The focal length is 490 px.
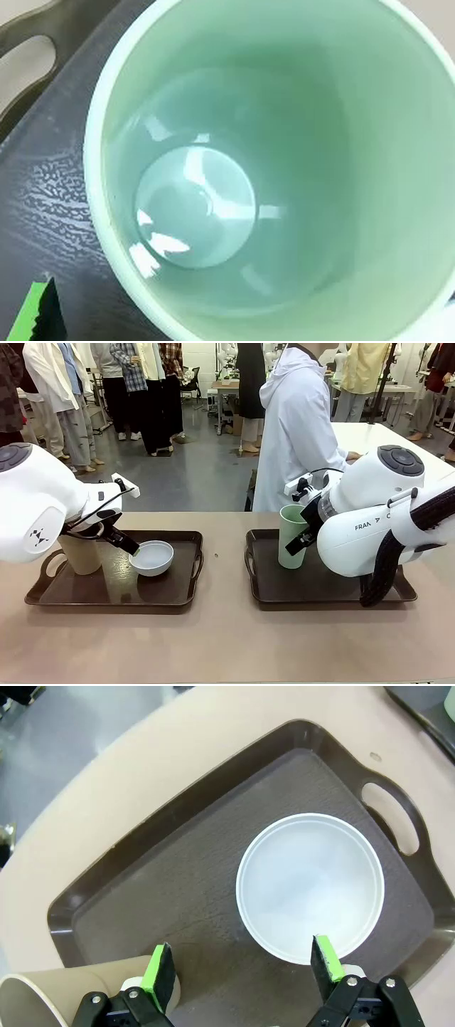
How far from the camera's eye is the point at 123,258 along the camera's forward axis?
8.6cm

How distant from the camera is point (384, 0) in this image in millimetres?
105

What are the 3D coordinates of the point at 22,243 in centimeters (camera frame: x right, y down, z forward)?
(-10.2, 3.8, 23.1)

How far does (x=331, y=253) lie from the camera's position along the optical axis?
0.156 metres

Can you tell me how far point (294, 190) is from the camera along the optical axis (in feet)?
0.662

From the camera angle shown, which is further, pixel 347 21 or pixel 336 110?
pixel 336 110

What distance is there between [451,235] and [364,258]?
0.111ft

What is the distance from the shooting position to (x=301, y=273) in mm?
168

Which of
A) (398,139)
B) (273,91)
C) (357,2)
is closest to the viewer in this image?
(357,2)

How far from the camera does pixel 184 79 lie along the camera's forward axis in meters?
0.150

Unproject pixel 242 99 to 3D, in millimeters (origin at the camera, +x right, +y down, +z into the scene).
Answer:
(5, -25, 175)

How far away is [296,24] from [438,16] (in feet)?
0.763

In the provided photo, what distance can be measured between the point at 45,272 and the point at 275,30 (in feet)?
0.563

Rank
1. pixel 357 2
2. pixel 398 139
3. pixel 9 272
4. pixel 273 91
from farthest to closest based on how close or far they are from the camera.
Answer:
pixel 9 272
pixel 273 91
pixel 398 139
pixel 357 2

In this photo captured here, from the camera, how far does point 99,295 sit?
23.6cm

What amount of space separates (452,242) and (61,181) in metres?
0.191

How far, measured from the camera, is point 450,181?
0.111 meters

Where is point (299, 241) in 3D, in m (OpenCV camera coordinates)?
(0.028, 0.027, 0.187)

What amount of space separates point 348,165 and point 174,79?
6.2 cm

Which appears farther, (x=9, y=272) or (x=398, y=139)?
(x=9, y=272)

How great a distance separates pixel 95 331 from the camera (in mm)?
233

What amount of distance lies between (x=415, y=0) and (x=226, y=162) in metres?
0.177
